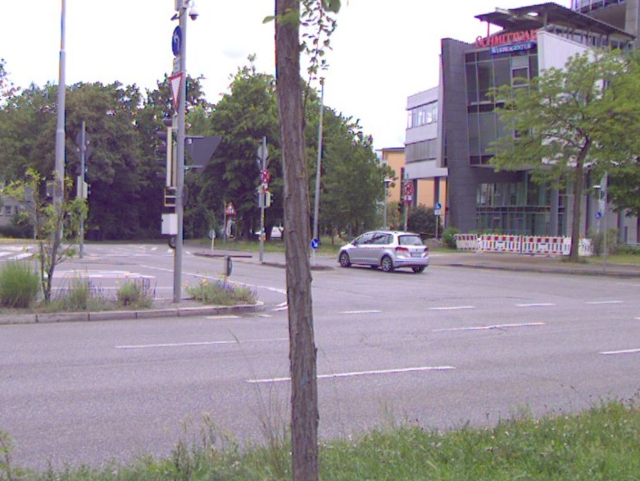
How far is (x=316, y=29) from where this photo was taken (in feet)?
10.7

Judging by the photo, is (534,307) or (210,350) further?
(534,307)

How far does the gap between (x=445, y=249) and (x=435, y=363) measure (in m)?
36.7

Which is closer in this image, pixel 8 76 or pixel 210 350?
pixel 210 350

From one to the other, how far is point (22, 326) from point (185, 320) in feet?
9.41

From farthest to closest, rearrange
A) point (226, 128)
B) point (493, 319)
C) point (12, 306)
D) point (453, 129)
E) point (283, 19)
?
point (453, 129) > point (226, 128) > point (493, 319) > point (12, 306) > point (283, 19)

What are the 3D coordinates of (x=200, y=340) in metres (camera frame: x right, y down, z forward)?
(-1.75, 1.40, 11.71)

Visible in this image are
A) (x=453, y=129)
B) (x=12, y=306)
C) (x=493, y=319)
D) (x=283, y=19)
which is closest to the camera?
(x=283, y=19)

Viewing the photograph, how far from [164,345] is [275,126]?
26.9 feet

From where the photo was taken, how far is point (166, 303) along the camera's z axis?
618 inches

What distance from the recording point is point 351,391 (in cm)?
825

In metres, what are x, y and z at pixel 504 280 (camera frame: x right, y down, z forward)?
(5.99, 1.29, 29.24)

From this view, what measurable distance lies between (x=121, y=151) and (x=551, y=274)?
37.4 meters

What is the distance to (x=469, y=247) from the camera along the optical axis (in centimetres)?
4944

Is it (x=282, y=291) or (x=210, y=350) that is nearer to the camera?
(x=282, y=291)

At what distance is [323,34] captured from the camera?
324cm

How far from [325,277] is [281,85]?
2367cm

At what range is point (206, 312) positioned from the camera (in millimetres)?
15737

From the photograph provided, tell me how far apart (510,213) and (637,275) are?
35.5 meters

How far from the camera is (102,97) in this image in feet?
198

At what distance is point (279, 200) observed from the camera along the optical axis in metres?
3.27

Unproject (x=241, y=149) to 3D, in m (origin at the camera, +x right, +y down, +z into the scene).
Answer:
(-5.45, -5.97, 55.49)

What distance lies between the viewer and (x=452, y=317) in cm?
1641
